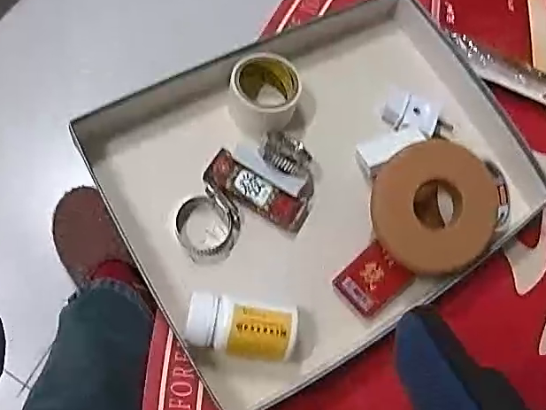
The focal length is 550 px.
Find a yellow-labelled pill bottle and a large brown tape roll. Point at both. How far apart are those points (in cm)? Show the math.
Yellow-labelled pill bottle: at (223, 322), depth ≈ 28.9 cm
Large brown tape roll: at (425, 247), depth ≈ 30.8 cm
Difference in the image plane ≈ 12.9 cm
Depth difference = 30.8 - 28.9 = 1.9 cm
Total distance = sqrt(difference in the image plane^2 + depth difference^2) = sqrt(12.9^2 + 1.9^2) = 13.0 cm
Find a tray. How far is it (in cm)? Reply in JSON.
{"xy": [145, 147], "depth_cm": 36.7}
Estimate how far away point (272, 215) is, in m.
0.341
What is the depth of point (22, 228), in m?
0.781
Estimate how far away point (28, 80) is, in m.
0.880
